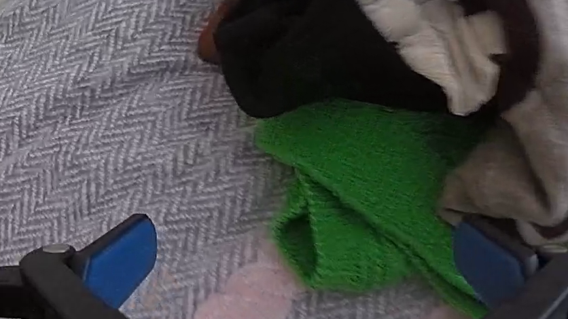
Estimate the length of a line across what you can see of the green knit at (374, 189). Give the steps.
True size ~ 9.4 cm
Endpoints: (358, 292), (387, 109)
Size in pixels = sqrt((387 - 358)**2 + (292 - 109)**2) = 185 px
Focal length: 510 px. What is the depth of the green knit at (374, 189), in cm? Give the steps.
Depth = focal length * true size / size in pixels = 510 * 9.4 / 185 = 25.9 cm
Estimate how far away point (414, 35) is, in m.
0.22
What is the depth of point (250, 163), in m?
0.29
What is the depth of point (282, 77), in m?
0.24
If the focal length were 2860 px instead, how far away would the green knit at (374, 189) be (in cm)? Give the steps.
Depth = focal length * true size / size in pixels = 2860 * 9.4 / 185 = 145.3 cm
